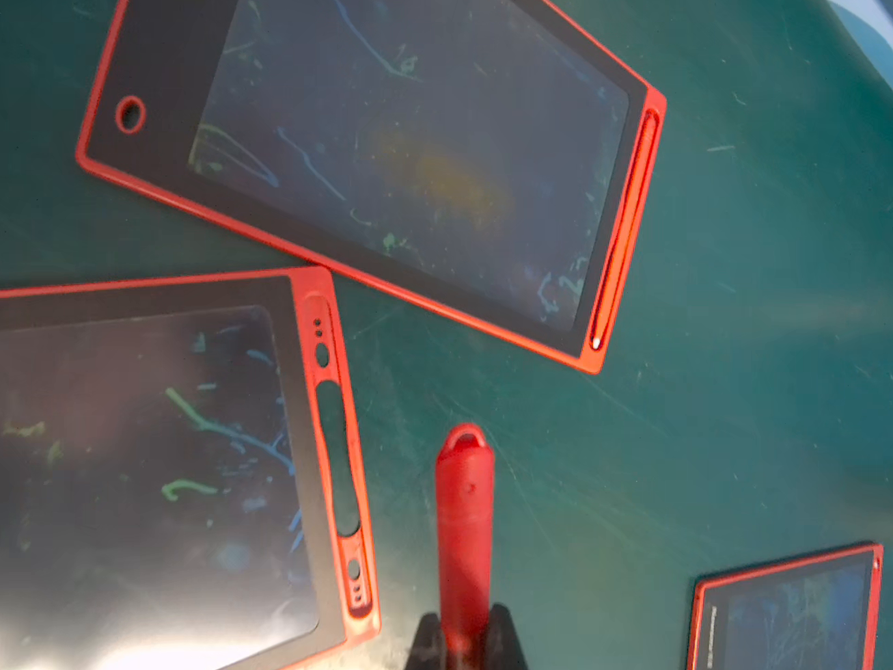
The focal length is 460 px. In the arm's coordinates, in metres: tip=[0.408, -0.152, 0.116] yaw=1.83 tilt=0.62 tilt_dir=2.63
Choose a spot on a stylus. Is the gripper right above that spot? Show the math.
Stylus: at (464, 516)
Going straight down, the gripper lands at: (351, 485)
Gap right in the image: about -0.005 m (measured parallel to the ground, though from here the point appears right of the landing spot)
Gap up in the image: about 0.025 m (measured parallel to the ground, though from here the point appears below the landing spot)
Image right, in the arm's axes = (cos(yaw), sin(yaw)) = (cos(1.83), sin(1.83)) = (-0.256, 0.967)
Image up, in the arm's axes = (-sin(yaw), cos(yaw)) = (-0.967, -0.256)
Move = gap right * image right + gap up * image up = -0.005 * (-0.256, 0.967) + 0.025 * (-0.967, -0.256) = (-0.023, -0.011) m
New position = tip + move = (0.408, -0.152) + (-0.023, -0.011) = (0.385, -0.163) m
Distance to move = sqrt((-0.023)^2 + (-0.011)^2) = 0.025 m
Lined up (within 0.02 m)? 0.025 >= 0.02, so no
